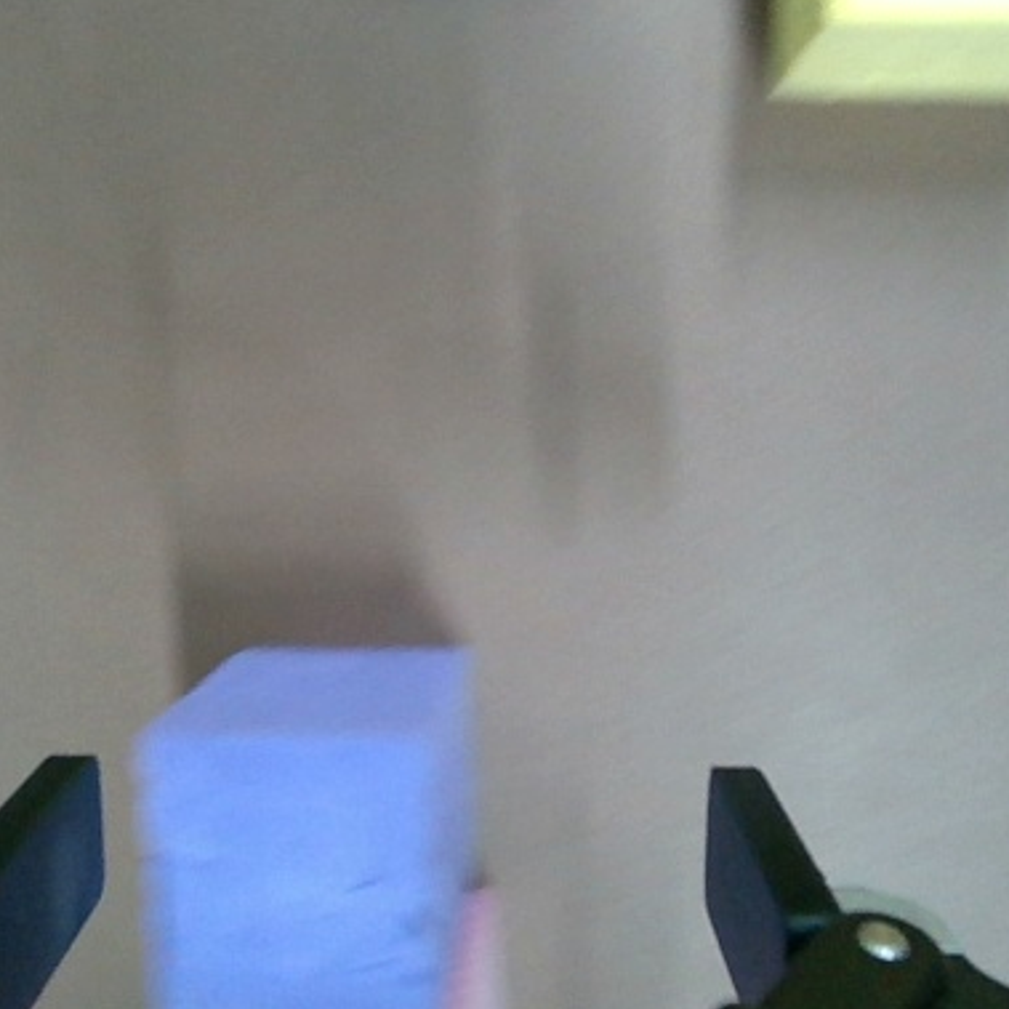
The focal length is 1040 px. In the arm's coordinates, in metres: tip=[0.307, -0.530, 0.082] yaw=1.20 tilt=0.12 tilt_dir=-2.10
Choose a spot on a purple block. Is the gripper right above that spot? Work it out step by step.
Purple block: pixel (310, 863)
Going straight down, the gripper lands at: (434, 753)
Error right in the picture ~ -0.022 m
Error up in the picture ~ -0.019 m
Picture right, in the arm's axes = (cos(yaw), sin(yaw)) = (cos(1.20), sin(1.20)) = (0.362, 0.932)
Picture up, in the arm's axes = (-sin(yaw), cos(yaw)) = (-0.932, 0.362)
Move = error right * picture right + error up * picture up = -0.022 * (0.362, 0.932) + (-0.019) * (-0.932, 0.362) = (0.010, -0.027) m
New position = tip + move = (0.307, -0.530) + (0.010, -0.027) = (0.317, -0.557) m
Distance to move = sqrt(0.010**2 + (-0.027)**2) = 0.029 m
Lined up (within 0.02 m)? 0.029 >= 0.02, so no
